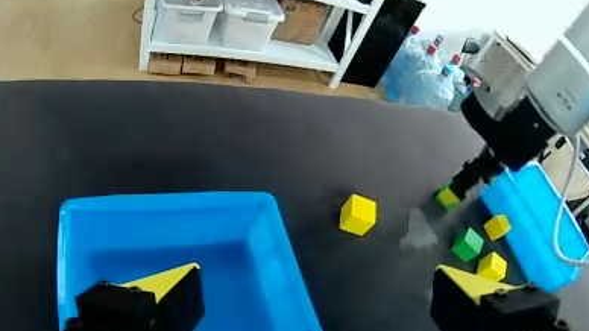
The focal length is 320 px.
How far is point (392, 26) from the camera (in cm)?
172.8
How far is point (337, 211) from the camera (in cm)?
36.2
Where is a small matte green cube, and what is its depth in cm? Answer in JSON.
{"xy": [469, 245], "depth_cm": 37.1}
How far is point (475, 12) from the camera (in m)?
2.420
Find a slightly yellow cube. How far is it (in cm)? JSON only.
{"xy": [492, 267], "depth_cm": 36.0}
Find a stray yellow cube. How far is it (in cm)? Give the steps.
Position in the image: (357, 216)
Opposite edges: (352, 233), (364, 197)
Size in the image = √((364 − 352)² + (233 − 197)²) = 38 px
Actual size ≈ 4.2 cm
Depth = focal length × actual size ÷ size in the image = 320 × 4.2 ÷ 38 = 35.4 cm
